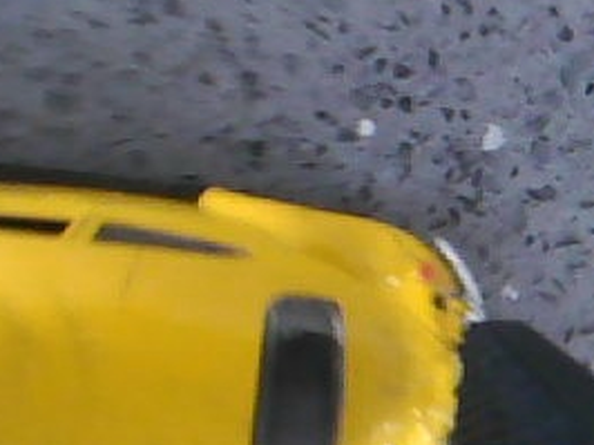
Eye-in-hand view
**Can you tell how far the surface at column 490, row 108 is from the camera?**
The image puts the surface at column 490, row 108 at a depth of 159 millimetres.

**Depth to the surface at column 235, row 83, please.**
The distance from the camera to the surface at column 235, row 83 is 160 millimetres.

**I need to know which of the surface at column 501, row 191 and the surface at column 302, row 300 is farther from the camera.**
Ranking the surface at column 501, row 191 and the surface at column 302, row 300 by depth, the farther comes out as the surface at column 501, row 191.

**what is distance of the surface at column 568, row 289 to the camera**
From the look of it, the surface at column 568, row 289 is 161 millimetres from the camera.

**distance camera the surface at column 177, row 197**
The distance between the lens and the surface at column 177, row 197 is 158 millimetres.

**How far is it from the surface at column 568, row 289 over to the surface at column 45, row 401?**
A string stretched from the surface at column 568, row 289 to the surface at column 45, row 401 would measure 78 millimetres.

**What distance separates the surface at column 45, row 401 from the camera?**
The distance from the camera to the surface at column 45, row 401 is 118 millimetres.

